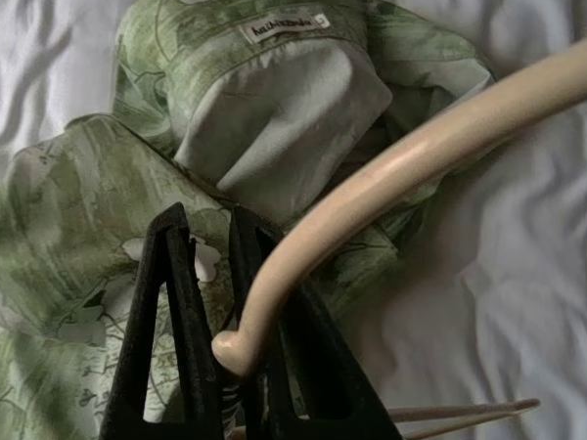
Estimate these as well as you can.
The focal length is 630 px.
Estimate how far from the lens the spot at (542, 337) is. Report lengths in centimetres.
Estimated at 45.3 centimetres.
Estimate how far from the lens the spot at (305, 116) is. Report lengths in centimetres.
Estimated at 37.5 centimetres.
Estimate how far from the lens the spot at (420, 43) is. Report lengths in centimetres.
Estimated at 43.3 centimetres.
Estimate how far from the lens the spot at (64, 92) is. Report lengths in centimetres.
Estimated at 44.6 centimetres.
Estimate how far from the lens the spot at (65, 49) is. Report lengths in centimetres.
Estimated at 45.0 centimetres.
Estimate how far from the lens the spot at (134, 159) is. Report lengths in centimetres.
Estimated at 35.2 centimetres.
